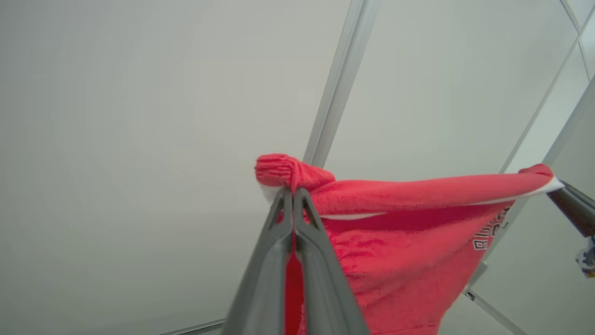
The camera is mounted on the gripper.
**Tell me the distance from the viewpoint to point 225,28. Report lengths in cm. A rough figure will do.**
Roughly 32cm from the viewpoint.

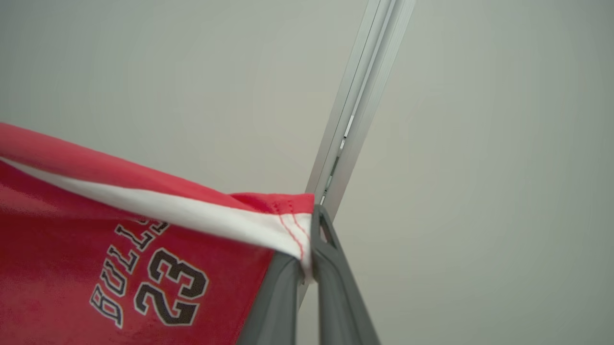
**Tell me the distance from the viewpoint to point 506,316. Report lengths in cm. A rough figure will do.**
Roughly 42cm from the viewpoint.

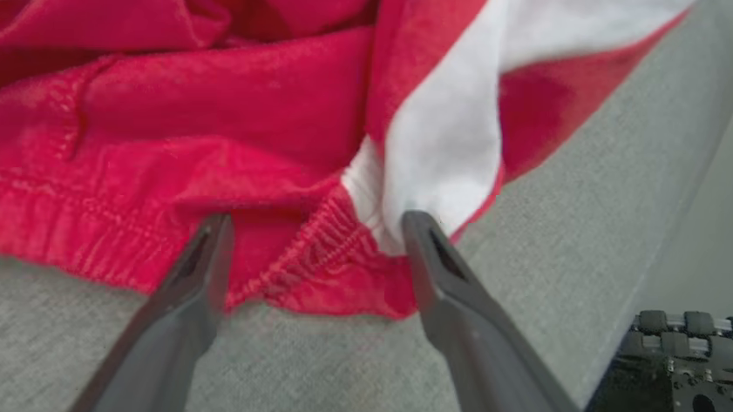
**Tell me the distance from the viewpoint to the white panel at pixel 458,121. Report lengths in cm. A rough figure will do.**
Roughly 10cm from the viewpoint.

